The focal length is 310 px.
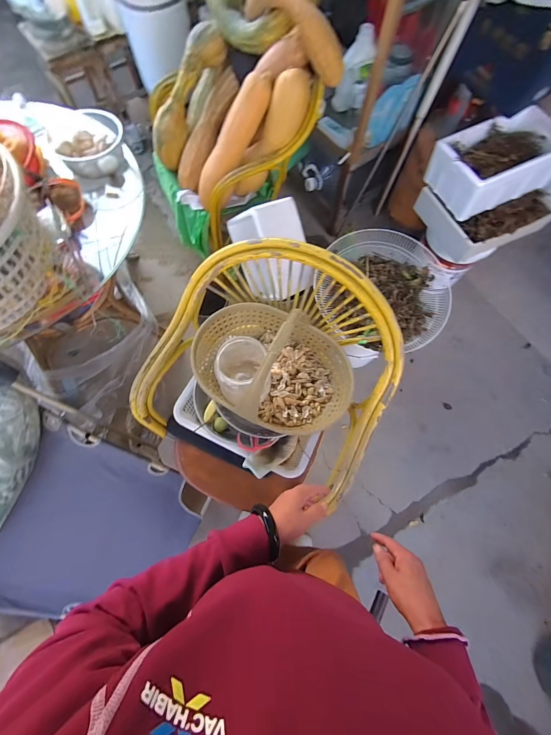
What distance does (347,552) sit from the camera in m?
1.179

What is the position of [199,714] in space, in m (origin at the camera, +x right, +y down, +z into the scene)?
(-0.045, 0.207, 0.184)

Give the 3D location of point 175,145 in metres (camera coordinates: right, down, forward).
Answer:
(-0.399, -0.891, 1.236)

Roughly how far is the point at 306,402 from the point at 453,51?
4.394ft

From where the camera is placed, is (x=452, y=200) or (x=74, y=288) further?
(x=452, y=200)

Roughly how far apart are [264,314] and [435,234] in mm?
925

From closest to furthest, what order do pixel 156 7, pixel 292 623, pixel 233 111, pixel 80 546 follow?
pixel 292 623, pixel 80 546, pixel 233 111, pixel 156 7

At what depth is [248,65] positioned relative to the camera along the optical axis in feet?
3.613

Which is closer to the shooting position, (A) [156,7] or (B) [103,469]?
(B) [103,469]

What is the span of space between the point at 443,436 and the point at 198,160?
1.548m

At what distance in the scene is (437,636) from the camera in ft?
1.288

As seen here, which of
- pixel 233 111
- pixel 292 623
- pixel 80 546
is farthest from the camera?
pixel 233 111

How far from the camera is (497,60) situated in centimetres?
102.6

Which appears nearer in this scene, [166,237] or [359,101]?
[359,101]

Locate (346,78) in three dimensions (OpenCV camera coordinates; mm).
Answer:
(297, -1217, 1299)

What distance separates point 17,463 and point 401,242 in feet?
4.807

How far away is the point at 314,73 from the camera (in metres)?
1.008

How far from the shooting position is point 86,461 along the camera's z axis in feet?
3.191

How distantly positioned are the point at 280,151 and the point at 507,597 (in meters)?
1.854

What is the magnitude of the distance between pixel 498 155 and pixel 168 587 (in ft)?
4.890

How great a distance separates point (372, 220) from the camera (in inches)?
68.19

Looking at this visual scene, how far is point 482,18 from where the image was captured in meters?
0.992

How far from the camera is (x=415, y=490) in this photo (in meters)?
1.287
